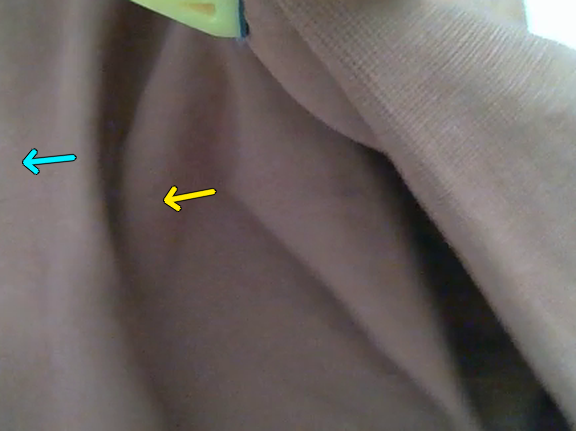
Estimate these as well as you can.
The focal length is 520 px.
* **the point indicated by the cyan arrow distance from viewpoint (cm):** 15
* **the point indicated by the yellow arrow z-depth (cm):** 15
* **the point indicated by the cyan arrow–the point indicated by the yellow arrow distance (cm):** 5
